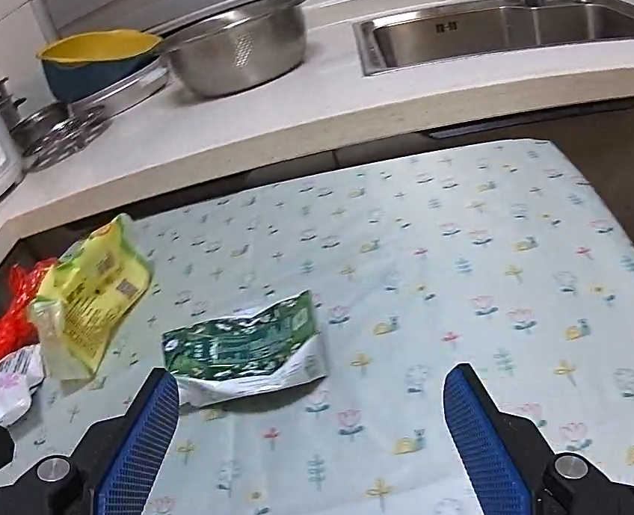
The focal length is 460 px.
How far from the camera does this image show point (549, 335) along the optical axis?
27.9cm

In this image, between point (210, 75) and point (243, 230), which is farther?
point (210, 75)

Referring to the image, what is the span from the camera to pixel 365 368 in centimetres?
30.8

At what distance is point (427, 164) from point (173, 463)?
0.389 metres

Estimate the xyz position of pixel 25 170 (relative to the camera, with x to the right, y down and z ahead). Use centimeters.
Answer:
(-57.4, -17.1, 77.4)

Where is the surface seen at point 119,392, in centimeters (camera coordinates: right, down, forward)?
(-16.6, 11.4, 35.5)

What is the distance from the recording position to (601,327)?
0.880 ft

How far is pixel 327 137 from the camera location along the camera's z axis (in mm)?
518

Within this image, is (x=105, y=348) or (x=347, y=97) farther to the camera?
(x=347, y=97)

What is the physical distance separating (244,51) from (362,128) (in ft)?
0.867

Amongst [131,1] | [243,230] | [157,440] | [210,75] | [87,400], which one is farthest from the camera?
[131,1]

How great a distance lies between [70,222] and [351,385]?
1.642 ft

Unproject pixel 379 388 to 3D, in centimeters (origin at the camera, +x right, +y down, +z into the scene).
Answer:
(4.1, 8.5, 29.2)

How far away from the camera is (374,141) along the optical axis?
0.529 metres

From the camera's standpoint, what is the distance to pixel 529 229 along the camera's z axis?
36.6cm

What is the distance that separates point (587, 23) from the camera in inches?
30.32

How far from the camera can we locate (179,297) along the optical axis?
438mm

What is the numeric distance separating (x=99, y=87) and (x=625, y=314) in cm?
94.4

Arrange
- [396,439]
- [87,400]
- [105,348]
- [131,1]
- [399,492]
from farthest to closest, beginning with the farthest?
[131,1]
[105,348]
[87,400]
[396,439]
[399,492]

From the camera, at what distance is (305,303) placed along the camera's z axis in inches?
12.35

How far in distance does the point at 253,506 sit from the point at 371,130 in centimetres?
40.6

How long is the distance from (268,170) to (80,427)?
1.187ft

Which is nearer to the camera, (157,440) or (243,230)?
(157,440)
